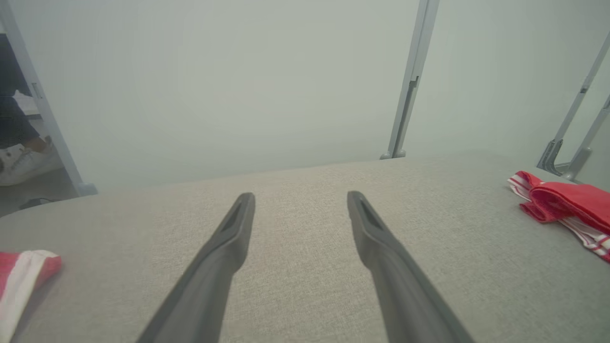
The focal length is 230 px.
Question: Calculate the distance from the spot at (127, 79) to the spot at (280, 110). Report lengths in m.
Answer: Estimated: 0.382 m.

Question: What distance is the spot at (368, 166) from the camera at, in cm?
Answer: Roughly 46.4 cm.

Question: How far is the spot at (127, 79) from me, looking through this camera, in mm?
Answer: Roughly 541 mm from the viewpoint.

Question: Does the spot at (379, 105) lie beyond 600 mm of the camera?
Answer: Yep.

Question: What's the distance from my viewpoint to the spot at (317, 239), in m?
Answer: The camera is 0.274 m from the spot at (317, 239).

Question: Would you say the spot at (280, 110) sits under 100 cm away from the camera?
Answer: Yep.

